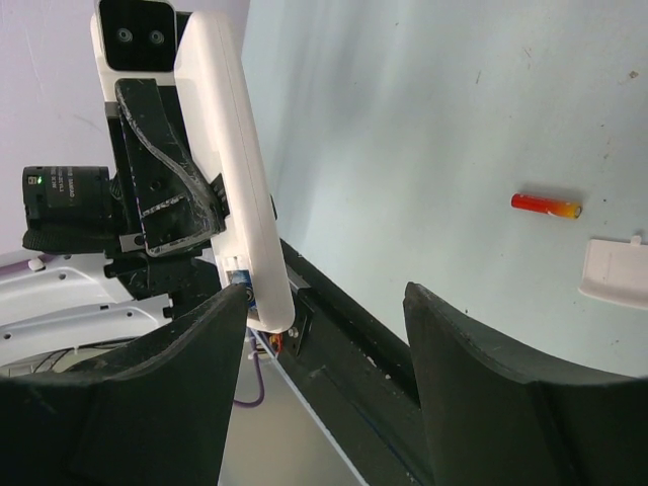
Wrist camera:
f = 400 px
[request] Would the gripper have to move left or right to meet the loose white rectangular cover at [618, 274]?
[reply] right
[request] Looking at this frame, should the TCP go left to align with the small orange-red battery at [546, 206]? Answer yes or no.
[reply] no
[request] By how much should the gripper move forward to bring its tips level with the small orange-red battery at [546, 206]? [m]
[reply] 0.103 m
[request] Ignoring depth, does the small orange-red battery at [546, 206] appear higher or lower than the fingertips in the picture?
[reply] higher
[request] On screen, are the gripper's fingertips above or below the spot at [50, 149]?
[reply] below
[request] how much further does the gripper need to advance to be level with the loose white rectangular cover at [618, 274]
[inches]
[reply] 2.1 in
